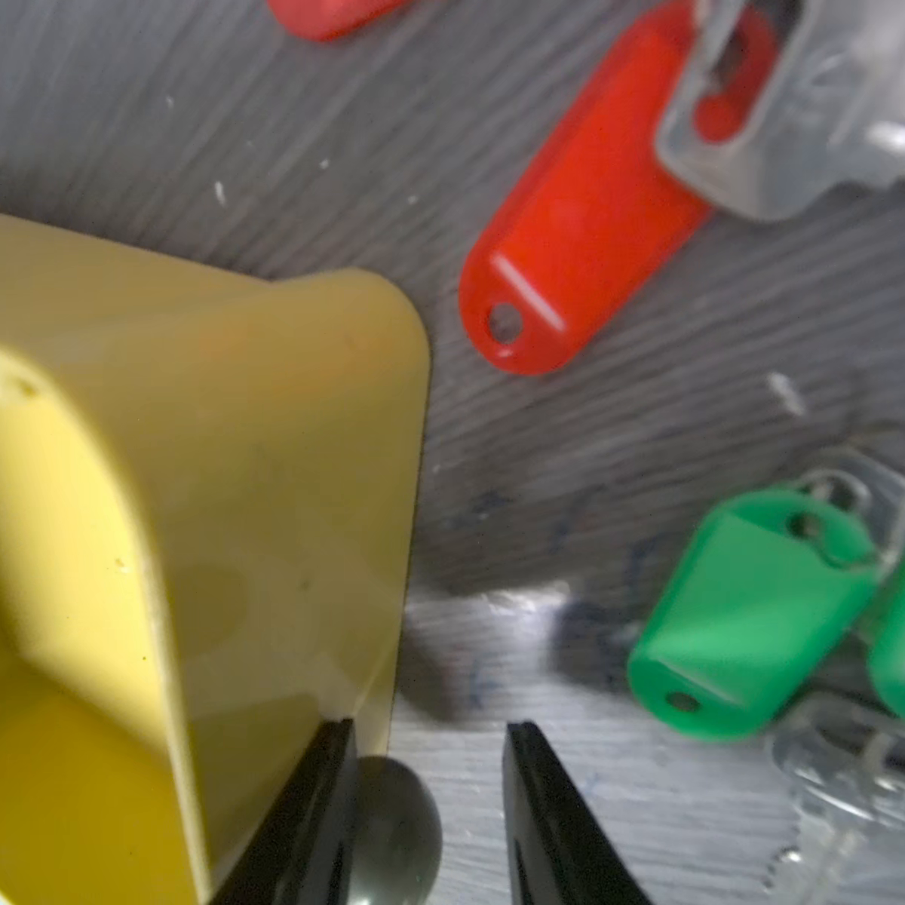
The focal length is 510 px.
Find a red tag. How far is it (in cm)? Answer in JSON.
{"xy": [597, 215], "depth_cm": 6.7}
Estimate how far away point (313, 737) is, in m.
0.085
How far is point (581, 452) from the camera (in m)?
0.083
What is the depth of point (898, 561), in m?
0.067
